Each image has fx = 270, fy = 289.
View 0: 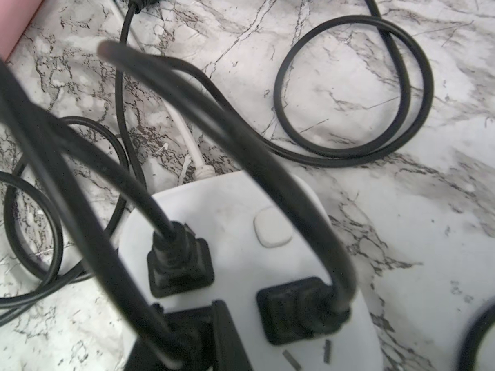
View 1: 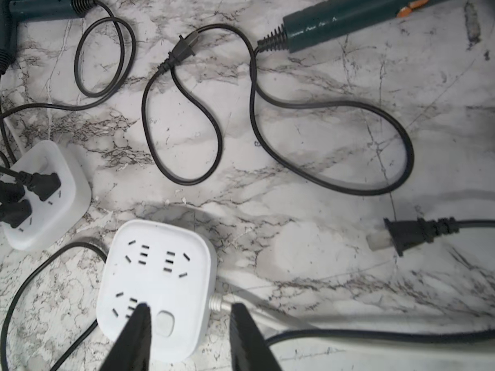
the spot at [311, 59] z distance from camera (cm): 29.2
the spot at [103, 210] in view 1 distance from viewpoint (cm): 27.9
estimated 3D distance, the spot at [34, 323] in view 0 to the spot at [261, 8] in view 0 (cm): 24.5
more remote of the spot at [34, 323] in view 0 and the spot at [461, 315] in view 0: spot at [461, 315] in view 0
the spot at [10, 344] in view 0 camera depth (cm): 12.1
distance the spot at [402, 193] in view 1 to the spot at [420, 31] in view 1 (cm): 14.6
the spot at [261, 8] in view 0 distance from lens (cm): 21.3
